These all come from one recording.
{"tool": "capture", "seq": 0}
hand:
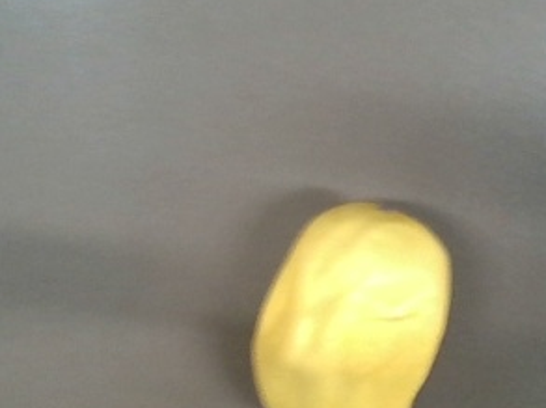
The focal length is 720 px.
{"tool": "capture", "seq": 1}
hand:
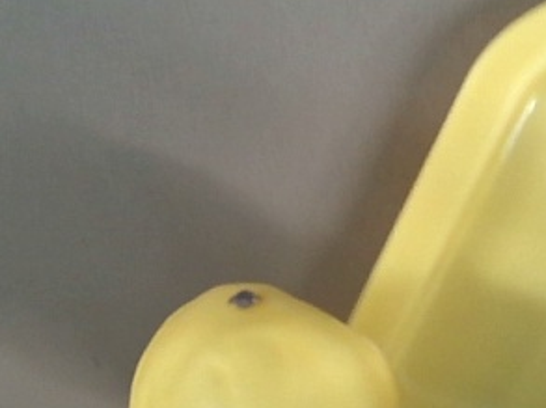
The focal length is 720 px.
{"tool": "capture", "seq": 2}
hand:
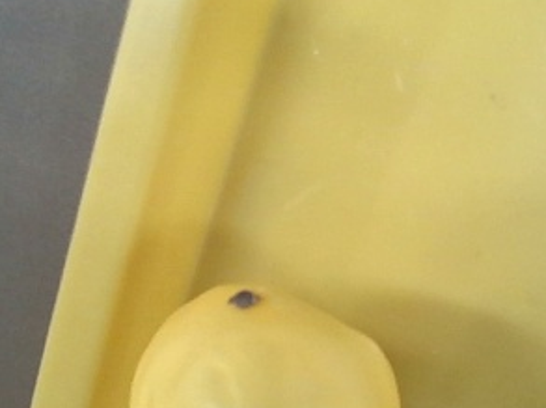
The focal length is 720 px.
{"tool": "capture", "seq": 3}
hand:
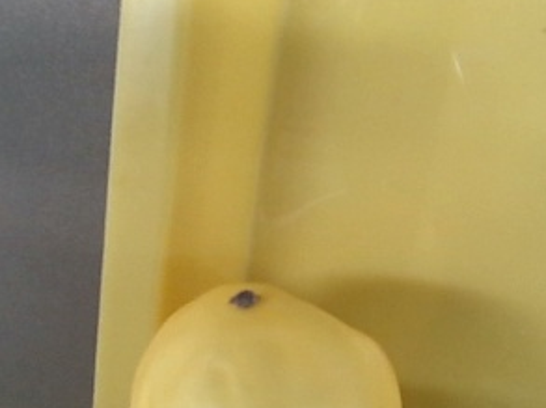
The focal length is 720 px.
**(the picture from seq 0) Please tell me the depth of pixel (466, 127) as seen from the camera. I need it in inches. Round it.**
10 inches

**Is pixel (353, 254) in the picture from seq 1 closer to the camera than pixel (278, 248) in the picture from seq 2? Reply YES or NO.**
NO

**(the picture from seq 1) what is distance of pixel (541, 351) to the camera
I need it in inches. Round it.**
9 inches

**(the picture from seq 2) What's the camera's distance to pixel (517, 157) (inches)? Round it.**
7 inches

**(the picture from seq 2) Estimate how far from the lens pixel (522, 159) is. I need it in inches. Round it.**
7 inches

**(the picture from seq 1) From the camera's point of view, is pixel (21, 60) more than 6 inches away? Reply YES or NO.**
YES

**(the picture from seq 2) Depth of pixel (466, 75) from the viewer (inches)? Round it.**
7 inches

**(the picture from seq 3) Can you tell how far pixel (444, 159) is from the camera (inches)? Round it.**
6 inches

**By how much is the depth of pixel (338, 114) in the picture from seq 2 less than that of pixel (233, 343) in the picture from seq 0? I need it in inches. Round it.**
4 inches

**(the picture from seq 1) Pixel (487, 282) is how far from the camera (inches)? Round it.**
9 inches

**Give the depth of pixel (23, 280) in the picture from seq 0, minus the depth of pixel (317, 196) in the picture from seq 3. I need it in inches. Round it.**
4 inches

